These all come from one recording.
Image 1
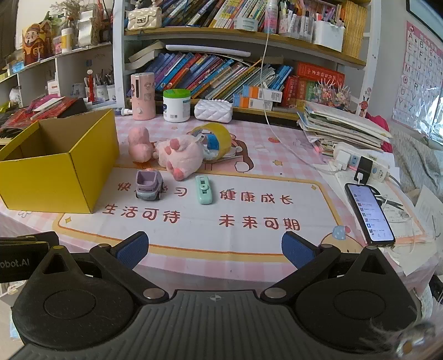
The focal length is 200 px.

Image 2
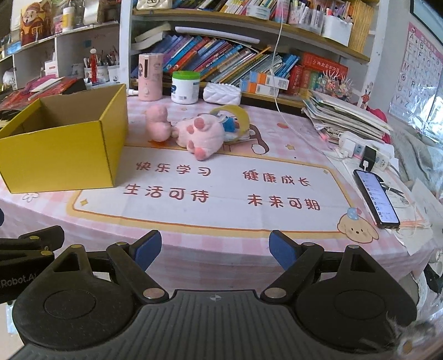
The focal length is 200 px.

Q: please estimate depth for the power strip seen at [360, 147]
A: 493 mm.
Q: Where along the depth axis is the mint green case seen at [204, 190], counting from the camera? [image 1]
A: 369 mm.
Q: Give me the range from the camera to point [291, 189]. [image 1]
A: 416 mm.
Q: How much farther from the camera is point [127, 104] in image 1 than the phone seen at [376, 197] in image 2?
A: 404 mm.
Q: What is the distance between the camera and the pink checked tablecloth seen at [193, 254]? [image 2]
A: 261 mm.
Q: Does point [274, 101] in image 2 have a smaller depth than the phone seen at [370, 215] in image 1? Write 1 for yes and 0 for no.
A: 0
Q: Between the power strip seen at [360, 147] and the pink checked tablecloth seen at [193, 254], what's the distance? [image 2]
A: 552 mm.
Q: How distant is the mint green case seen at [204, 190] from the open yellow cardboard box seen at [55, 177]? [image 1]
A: 261 mm.
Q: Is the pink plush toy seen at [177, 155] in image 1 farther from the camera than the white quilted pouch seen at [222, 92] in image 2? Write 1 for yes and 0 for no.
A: 0
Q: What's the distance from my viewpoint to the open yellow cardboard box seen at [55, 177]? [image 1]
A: 261 mm.
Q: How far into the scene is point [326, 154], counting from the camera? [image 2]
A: 507 mm.
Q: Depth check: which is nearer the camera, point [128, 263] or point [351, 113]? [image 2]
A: Point [128, 263].
